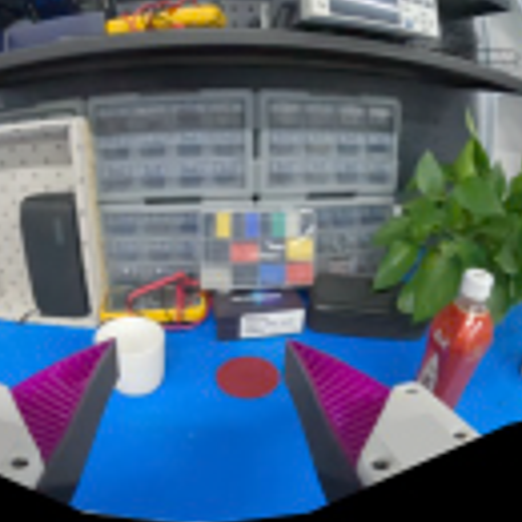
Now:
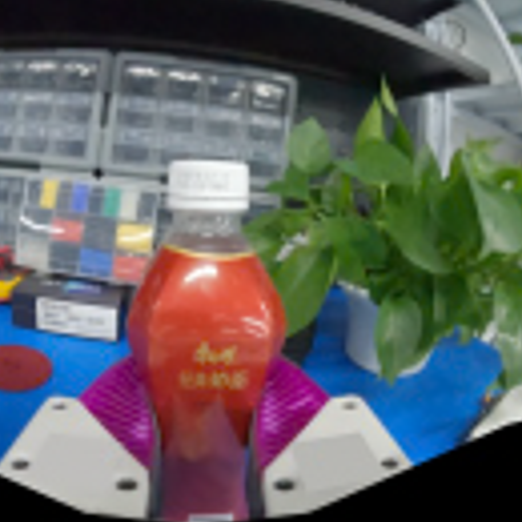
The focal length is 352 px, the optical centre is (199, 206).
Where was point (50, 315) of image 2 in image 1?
[251, 326]
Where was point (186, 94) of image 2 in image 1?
[321, 123]
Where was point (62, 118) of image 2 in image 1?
[215, 155]
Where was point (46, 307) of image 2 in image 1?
[249, 321]
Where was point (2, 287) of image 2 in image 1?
[194, 311]
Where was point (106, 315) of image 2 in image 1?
[295, 315]
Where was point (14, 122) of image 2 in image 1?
[166, 163]
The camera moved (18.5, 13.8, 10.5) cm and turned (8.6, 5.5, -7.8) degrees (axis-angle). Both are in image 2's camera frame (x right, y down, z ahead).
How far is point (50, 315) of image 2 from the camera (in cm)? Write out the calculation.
Match in image 1: (251, 326)
Lens distortion: too large to triangulate
Depth by eye ~ 39.2 cm
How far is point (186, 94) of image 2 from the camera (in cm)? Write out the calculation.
Match in image 1: (321, 123)
Lens distortion: too large to triangulate
Depth by eye ~ 50.3 cm
